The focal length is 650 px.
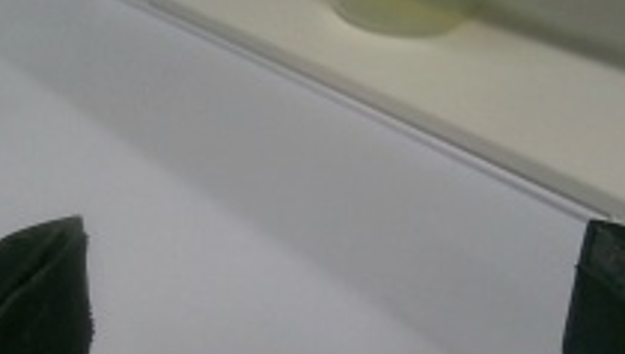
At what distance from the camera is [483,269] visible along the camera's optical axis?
22.9cm

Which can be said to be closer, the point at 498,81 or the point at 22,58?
the point at 498,81

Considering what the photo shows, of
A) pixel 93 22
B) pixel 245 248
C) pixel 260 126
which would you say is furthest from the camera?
pixel 93 22

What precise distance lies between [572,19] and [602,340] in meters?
0.275

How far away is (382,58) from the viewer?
1.017ft

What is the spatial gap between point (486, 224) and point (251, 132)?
4.35 inches

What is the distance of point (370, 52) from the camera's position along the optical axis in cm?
31.3

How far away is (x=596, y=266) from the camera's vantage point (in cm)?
8.9

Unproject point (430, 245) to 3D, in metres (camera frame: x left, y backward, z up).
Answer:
(-0.042, -0.238, -0.025)

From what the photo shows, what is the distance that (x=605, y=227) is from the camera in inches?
3.51

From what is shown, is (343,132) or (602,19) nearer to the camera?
(343,132)

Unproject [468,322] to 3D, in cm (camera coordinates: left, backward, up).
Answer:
(-5.0, -21.2, -4.8)

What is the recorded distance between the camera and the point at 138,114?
30.6 cm

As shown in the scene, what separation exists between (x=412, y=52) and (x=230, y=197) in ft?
0.380

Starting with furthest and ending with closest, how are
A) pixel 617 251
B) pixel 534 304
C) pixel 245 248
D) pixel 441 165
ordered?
pixel 441 165 → pixel 245 248 → pixel 534 304 → pixel 617 251

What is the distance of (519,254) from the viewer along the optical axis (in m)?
0.234

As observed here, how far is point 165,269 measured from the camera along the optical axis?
230 mm

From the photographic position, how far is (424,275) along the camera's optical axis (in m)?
0.227

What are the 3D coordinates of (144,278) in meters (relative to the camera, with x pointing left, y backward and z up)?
(0.061, -0.227, -0.036)

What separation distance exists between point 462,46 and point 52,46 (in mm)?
220

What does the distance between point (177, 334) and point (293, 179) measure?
0.283ft

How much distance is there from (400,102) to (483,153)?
0.139 feet

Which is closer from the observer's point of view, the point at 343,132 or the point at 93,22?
the point at 343,132
